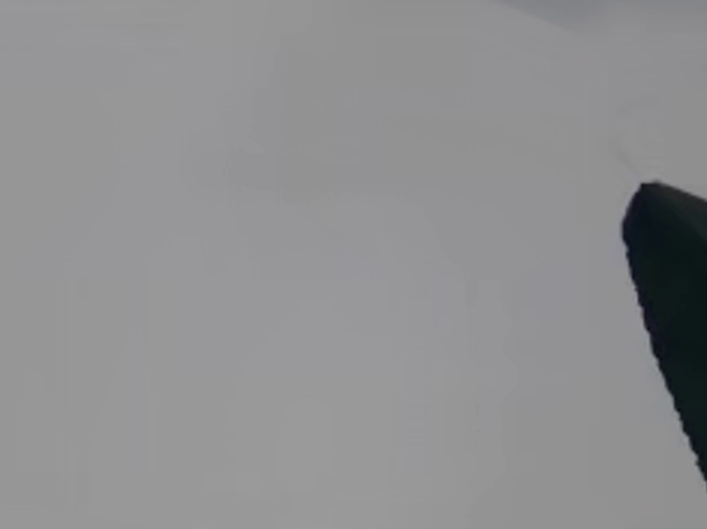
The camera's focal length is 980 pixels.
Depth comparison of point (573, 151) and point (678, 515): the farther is point (573, 151).
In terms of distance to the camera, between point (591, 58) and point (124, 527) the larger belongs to point (591, 58).
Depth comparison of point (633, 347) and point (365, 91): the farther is point (365, 91).
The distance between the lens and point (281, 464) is eleven inches.
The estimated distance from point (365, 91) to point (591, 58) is four inches.
